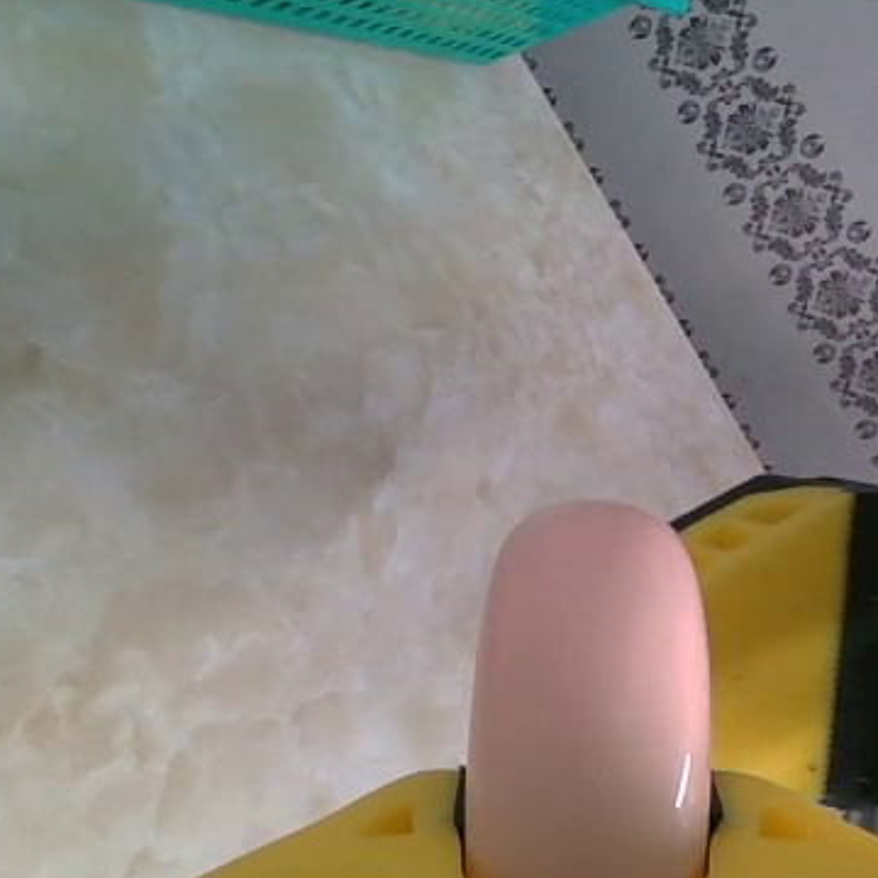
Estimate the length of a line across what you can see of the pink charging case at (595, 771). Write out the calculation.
Actual size ≈ 2.0 cm
Opposite edges: (464, 771), (710, 771)
Size in the image = 710 − 464 = 246 px
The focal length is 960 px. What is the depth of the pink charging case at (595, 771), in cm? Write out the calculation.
Depth = focal length × actual size / size in the image = 960 × 2.0 / 246 = 7.8 cm
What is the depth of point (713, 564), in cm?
15.8
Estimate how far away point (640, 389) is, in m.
0.504
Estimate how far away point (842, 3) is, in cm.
54.9
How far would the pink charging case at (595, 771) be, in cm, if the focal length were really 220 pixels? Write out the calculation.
Depth = focal length × actual size / size in the image = 220 × 2.0 / 246 = 1.8 cm
